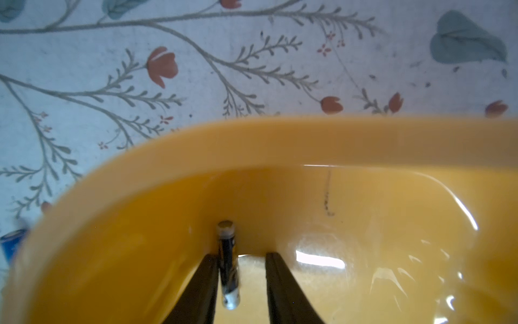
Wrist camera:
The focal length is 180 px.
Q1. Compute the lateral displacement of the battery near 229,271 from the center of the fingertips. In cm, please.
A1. left: 0.9 cm

